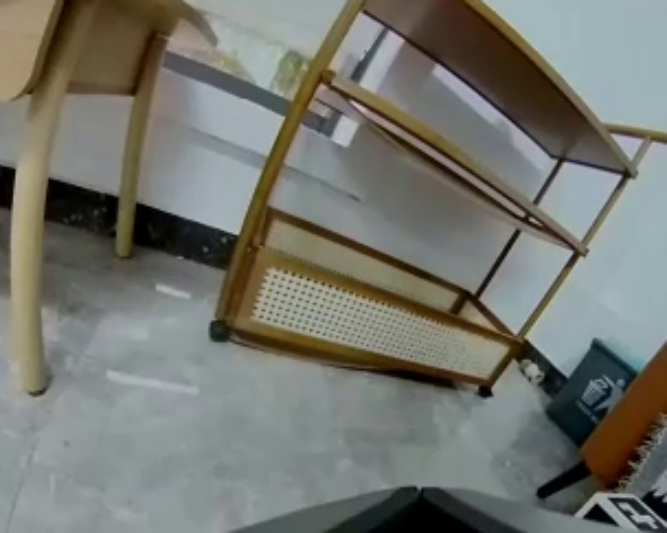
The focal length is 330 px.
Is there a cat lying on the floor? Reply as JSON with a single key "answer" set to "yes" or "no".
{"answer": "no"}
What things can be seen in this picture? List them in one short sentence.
There is a tiered rack on wheels, a piece of light wooden furniture, a dark bin, part of an orange-brown piece of furniture and a fringed fabric.
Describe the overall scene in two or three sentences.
The view is tilted and shows a room with a grey floor and pale walls with a dark baseboard. A wheeled, tiered rack with a perforated woven-look panel stands near the wall, with light wooden furniture legs on the left. On the right are a dark bin and part of an orange-brown piece of furniture.
How far from the camera would you say point (321,248) is?
837 millimetres.
Can you tell me whether point (139,187) or point (529,251) is closer to the camera?
Point (139,187).
